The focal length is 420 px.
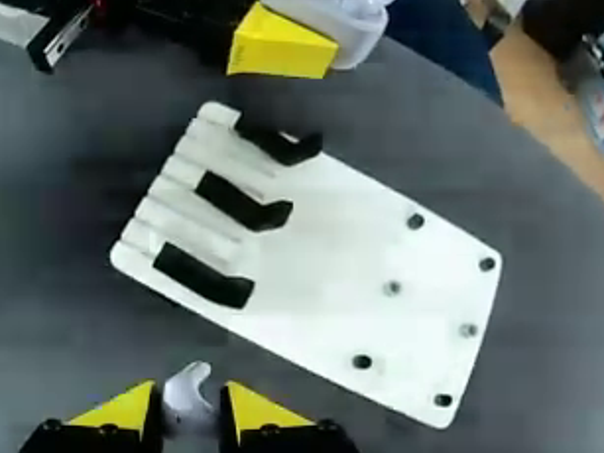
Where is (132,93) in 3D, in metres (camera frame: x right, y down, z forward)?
(-0.142, -0.118, 0.328)

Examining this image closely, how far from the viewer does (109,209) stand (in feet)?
0.960

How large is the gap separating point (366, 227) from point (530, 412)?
0.792 ft

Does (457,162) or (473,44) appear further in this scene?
(473,44)

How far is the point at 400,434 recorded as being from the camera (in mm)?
292

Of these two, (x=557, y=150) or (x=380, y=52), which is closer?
(x=380, y=52)

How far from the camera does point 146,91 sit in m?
0.332

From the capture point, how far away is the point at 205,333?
0.926 feet

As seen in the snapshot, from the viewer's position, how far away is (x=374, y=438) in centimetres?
28.7

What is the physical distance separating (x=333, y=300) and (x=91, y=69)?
0.291 m

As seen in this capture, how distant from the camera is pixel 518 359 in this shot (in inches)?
13.22

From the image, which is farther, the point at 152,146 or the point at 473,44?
the point at 473,44

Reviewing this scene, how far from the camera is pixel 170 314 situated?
11.04 inches

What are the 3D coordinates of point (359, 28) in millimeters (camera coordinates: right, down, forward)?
(24, -72, 141)

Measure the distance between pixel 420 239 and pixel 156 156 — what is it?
8.85 inches

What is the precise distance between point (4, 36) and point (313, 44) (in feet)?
1.194

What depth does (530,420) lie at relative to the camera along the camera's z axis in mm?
322
